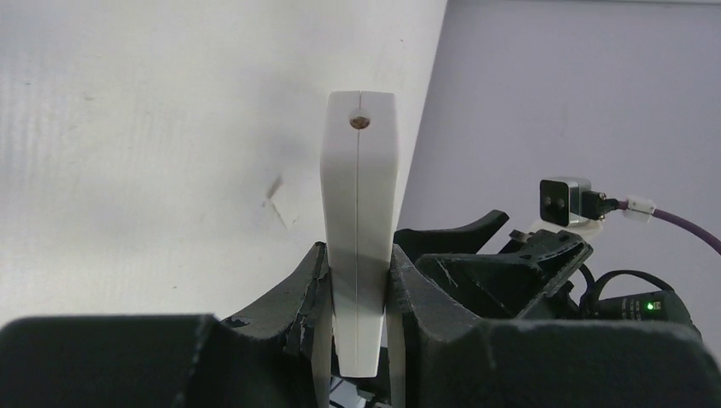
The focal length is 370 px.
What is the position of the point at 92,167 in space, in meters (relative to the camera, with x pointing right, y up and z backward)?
(-0.163, 0.024, -0.209)

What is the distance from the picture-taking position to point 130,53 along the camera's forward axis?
0.212 meters

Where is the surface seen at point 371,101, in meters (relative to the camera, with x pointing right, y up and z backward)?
(0.001, 0.029, -0.098)

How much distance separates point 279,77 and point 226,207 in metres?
0.134

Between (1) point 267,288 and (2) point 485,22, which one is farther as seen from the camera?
(2) point 485,22

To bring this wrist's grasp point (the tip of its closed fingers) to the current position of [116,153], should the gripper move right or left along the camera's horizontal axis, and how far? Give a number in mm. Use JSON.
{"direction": "left", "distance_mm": 154}

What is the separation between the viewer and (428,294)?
0.088 meters

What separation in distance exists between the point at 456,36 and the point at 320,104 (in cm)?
53.3

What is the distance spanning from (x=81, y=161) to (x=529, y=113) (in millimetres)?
786

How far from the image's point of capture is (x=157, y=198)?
10.12 inches

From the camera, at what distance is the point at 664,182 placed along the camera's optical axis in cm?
68.5

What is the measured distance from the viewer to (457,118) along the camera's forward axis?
82.6 centimetres

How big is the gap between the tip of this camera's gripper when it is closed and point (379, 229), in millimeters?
50

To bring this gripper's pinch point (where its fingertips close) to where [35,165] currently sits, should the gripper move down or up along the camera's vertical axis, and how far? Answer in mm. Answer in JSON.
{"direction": "up", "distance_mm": 41}

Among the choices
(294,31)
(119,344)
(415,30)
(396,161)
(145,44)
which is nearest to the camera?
(119,344)

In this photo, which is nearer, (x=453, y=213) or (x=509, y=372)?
(x=509, y=372)

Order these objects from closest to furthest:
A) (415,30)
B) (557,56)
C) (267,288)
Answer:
(267,288)
(415,30)
(557,56)

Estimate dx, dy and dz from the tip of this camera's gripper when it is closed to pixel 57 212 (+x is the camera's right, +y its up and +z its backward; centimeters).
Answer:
(-17.3, 1.6, -4.9)

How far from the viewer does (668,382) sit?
1.06 inches

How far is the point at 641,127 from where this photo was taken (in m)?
0.691

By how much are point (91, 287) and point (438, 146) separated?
0.739 meters

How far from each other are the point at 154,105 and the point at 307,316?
0.224 meters

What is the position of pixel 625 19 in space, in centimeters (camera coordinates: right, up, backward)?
(50.7, 36.7, -68.3)

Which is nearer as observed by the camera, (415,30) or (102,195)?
(102,195)

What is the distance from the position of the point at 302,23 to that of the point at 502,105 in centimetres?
56.9

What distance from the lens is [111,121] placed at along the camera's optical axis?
213mm

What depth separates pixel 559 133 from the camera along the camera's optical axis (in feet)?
2.457
